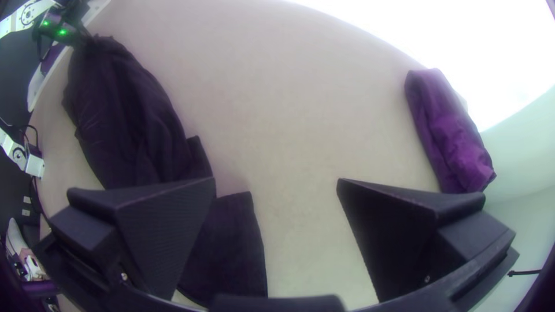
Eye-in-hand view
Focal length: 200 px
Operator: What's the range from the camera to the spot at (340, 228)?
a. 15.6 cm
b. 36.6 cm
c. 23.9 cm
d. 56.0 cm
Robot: c
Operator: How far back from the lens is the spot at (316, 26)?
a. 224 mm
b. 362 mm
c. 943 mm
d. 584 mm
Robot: b
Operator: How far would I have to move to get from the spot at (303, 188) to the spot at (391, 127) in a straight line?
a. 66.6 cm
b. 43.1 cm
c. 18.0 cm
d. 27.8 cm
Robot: c
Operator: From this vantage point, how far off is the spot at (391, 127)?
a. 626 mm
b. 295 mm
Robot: b
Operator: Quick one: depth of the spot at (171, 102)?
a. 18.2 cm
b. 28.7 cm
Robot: b
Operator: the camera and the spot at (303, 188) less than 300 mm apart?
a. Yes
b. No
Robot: a
